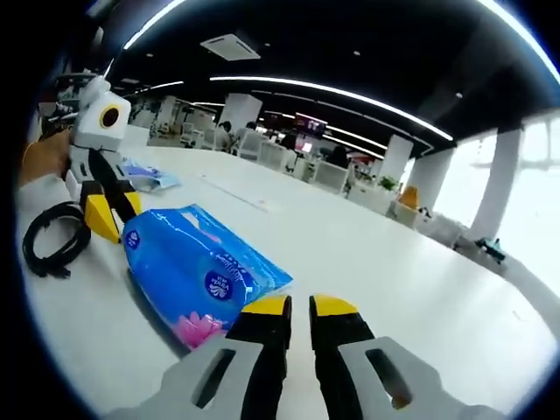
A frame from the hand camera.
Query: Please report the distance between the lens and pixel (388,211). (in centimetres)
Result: 321.7 cm
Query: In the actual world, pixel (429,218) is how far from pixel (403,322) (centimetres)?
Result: 314.3 cm
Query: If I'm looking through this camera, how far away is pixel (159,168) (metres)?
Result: 0.406 m
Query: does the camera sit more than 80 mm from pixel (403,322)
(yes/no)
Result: Yes
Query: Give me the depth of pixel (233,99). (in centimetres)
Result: 445.6 cm
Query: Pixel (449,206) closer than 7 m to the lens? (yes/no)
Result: Yes
